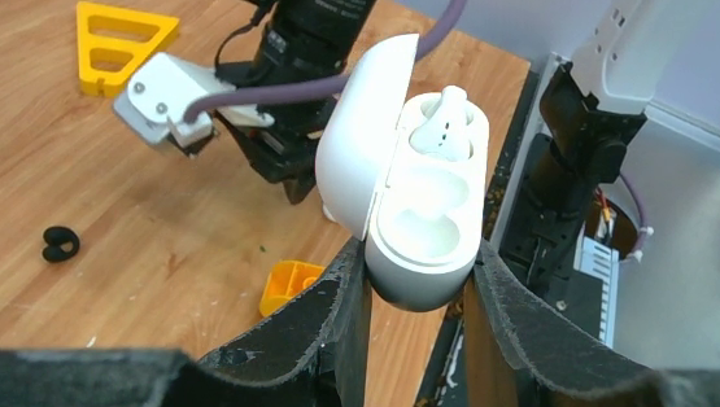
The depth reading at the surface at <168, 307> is 412 millimeters.
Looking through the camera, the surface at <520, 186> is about 563 millimeters away.
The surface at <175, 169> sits 494 millimeters from the camera.
